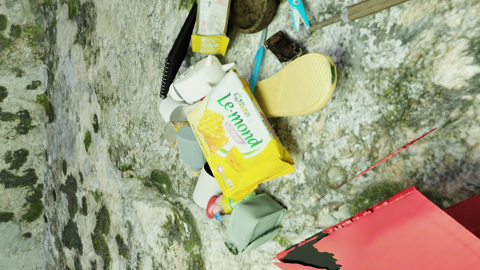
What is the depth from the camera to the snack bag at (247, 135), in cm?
70.4
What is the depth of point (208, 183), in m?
0.843
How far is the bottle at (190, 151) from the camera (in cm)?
88.0
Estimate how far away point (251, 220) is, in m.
0.691
